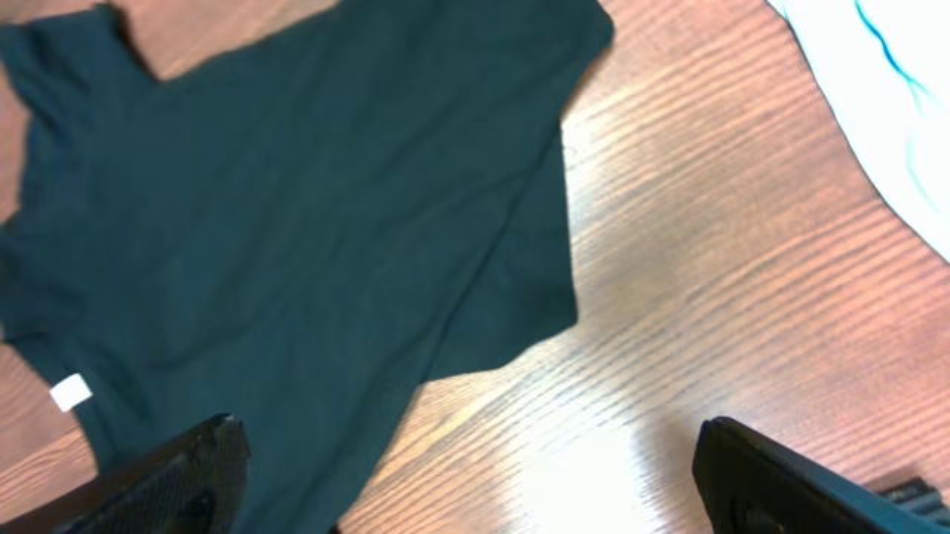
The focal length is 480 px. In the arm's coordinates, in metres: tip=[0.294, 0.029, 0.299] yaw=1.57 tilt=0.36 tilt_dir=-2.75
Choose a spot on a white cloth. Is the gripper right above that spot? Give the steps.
White cloth: at (876, 42)
Going straight down, the gripper lands at: (525, 273)
Offset right in the picture ≈ 0.244 m
Offset up in the picture ≈ 0.172 m
Picture right, in the arm's axes = (cos(yaw), sin(yaw)) = (cos(1.57), sin(1.57)) = (0.001, 1.000)
Picture up, in the arm's axes = (-sin(yaw), cos(yaw)) = (-1.000, 0.001)
Move = offset right × picture right + offset up × picture up = 0.244 × (0.001, 1.000) + 0.172 × (-1.000, 0.001) = (-0.172, 0.244) m
Goal = tip + move = (0.294, 0.029) + (-0.172, 0.244) = (0.122, 0.273) m
Distance to move = √((-0.172)² + 0.244²) = 0.299 m
Lined up (within 0.02 m)? 0.299 ≥ 0.02, so no
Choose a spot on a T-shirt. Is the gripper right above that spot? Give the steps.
T-shirt: at (285, 252)
Going straight down, the gripper lands at: (525, 273)
Offset right in the picture ≈ -0.215 m
Offset up in the picture ≈ 0.013 m
Picture right, in the arm's axes = (cos(yaw), sin(yaw)) = (cos(1.57), sin(1.57)) = (0.001, 1.000)
Picture up, in the arm's axes = (-sin(yaw), cos(yaw)) = (-1.000, 0.001)
Move = offset right × picture right + offset up × picture up = -0.215 × (0.001, 1.000) + 0.013 × (-1.000, 0.001) = (-0.013, -0.215) m
Goal = tip + move = (0.294, 0.029) + (-0.013, -0.215) = (0.281, -0.186) m
Distance to move = √((-0.013)² + (-0.215)²) = 0.215 m
Lined up (within 0.02 m)? 0.215 ≥ 0.02, so no
